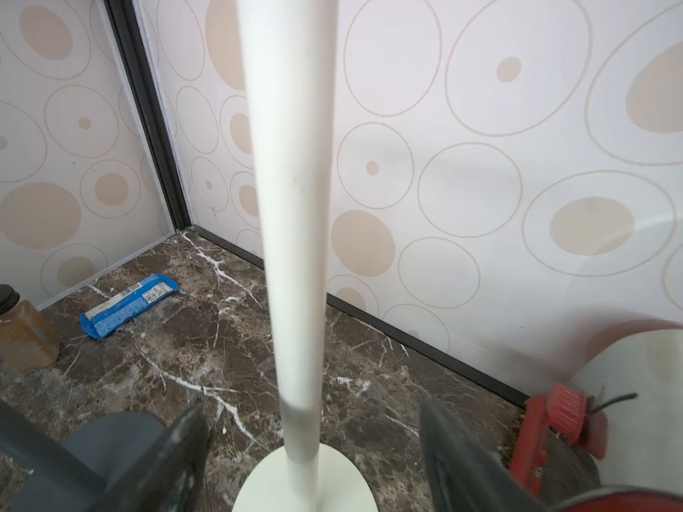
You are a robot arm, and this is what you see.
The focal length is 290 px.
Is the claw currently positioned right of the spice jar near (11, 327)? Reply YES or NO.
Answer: YES
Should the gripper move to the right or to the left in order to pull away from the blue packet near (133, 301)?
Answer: right
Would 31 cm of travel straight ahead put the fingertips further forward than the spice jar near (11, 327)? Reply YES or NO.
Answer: YES
